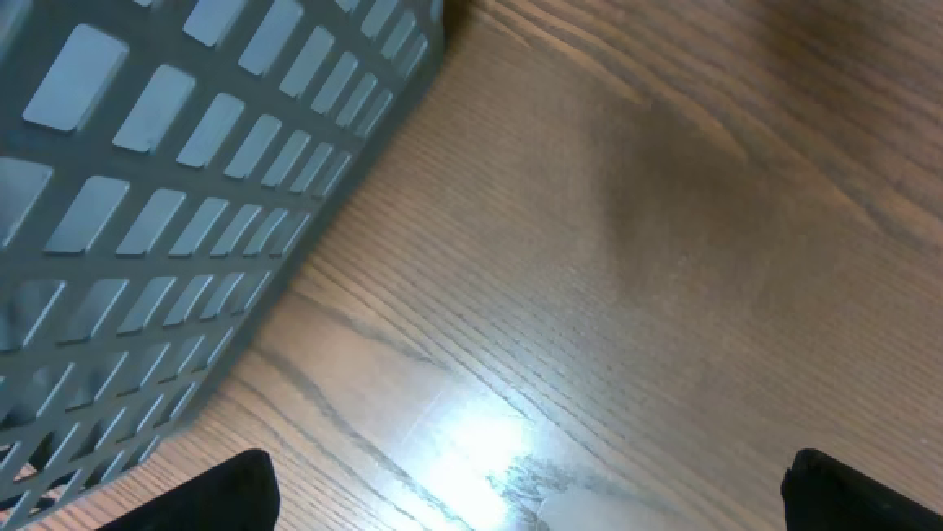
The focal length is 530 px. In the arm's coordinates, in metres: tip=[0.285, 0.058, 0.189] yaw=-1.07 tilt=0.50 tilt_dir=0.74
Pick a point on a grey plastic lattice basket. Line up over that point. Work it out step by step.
Grey plastic lattice basket: pixel (201, 114)
Going straight down, the gripper lands at: (569, 366)
Gap right in the image ≈ -0.107 m
Gap up in the image ≈ 0.089 m
Image right, in the arm's axes = (cos(yaw), sin(yaw)) = (cos(-1.07), sin(-1.07)) = (0.480, -0.877)
Image up, in the arm's axes = (-sin(yaw), cos(yaw)) = (0.877, 0.480)
Move = gap right × image right + gap up × image up = -0.107 × (0.480, -0.877) + 0.089 × (0.877, 0.480) = (0.027, 0.137) m
Target = tip + move = (0.285, 0.058) + (0.027, 0.137) = (0.312, 0.195) m
Length of the move = √(0.027² + 0.137²) = 0.140 m
Lined up before the move (within 0.02 m)? 0.140 ≥ 0.02, so no
